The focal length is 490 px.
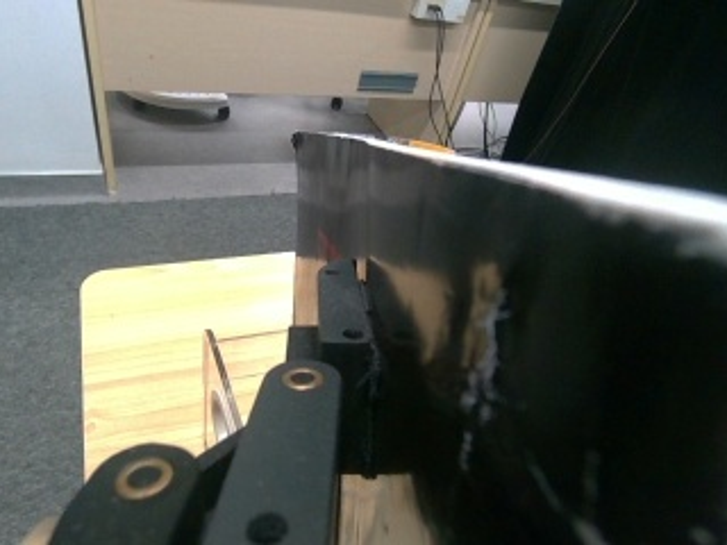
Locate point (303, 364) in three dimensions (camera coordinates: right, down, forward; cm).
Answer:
(-0.9, 1.4, 7.5)

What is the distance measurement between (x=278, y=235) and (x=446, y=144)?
81.0cm

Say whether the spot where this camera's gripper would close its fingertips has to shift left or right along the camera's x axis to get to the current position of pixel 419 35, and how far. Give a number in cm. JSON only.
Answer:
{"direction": "right", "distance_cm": 17.5}

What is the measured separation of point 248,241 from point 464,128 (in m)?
1.078

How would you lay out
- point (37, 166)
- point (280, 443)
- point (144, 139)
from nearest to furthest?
point (280, 443)
point (37, 166)
point (144, 139)

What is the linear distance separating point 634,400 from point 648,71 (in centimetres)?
179.9

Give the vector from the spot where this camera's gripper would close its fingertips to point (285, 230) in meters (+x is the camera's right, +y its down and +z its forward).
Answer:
(-0.250, -0.141, 1.437)

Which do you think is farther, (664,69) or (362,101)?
(362,101)

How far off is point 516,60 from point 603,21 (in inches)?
15.09

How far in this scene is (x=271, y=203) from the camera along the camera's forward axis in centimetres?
164.3

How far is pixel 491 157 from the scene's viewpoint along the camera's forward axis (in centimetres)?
210.9

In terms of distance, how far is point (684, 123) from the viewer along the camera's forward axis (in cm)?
156.1

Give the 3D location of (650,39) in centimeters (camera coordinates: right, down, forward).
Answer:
(80.3, -65.5, 145.5)

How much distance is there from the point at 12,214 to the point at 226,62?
76.4cm

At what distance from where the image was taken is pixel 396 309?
0.089 m

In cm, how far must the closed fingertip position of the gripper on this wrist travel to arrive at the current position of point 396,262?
2.7

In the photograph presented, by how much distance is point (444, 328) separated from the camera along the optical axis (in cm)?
7.2

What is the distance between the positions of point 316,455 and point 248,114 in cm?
217.3

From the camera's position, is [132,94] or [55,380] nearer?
[55,380]

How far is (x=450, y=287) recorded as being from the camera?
7.0 centimetres

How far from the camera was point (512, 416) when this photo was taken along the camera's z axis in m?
0.057

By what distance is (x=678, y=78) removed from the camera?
1.543 metres

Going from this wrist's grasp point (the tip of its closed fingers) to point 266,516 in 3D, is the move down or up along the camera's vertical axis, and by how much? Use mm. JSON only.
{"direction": "down", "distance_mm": 18}

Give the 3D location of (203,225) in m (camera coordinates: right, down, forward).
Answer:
(-0.495, -0.144, 1.482)

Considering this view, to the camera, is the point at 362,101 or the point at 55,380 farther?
the point at 362,101

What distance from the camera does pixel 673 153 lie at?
160.2cm

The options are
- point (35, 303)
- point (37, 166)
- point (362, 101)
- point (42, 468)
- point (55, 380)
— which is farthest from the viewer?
point (362, 101)
